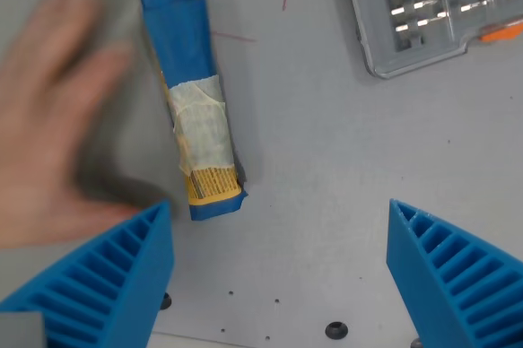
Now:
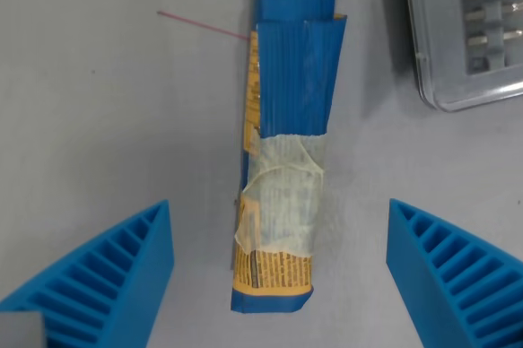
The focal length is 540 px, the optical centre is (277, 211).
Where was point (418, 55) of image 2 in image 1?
[362, 41]
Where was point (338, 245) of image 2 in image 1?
[321, 183]
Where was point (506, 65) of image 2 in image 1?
[422, 43]
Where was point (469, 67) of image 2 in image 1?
[398, 47]
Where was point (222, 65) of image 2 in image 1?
[228, 58]
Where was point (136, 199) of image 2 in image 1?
[175, 158]
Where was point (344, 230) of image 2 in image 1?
[325, 172]
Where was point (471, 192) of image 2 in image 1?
[413, 136]
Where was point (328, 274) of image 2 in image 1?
[316, 206]
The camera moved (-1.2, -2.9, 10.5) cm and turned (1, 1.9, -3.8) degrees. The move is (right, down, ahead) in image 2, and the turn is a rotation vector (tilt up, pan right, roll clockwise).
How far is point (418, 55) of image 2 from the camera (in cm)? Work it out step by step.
Same point in image 1: (362, 41)
Lens distortion: small
With the camera's turn undone = (362, 41) rotated by (-1, -1.9, 3.8) degrees = (354, 57)
Disparity in x = 354 - 418 = -64 px
Pixels from centre = 354 - 277 = 77 px
Depth = (focal length * move right - pixels from centre * move ahead) / disparity = (540 * (-1.2) - 77 * 10.5) / (-64) = (-648 - 808.5) / (-64) = -1456.5 / (-64) = 22.8 cm
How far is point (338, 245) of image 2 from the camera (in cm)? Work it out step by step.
Same point in image 1: (321, 183)
Lens distortion: small
With the camera's turn undone = (321, 183) rotated by (-1, -1.9, 3.8) degrees = (304, 195)
Disparity in y = 195 - 245 = -50 px
Pixels from centre = 195 - 211 = -16 px
Depth = (focal length * move down - pixels from centre * move ahead) / disparity = (540 * (-2.9) - (-16) * 10.5) / (-50) = (-1566 - (-168)) / (-50) = -1398 / (-50) = 28.0 cm
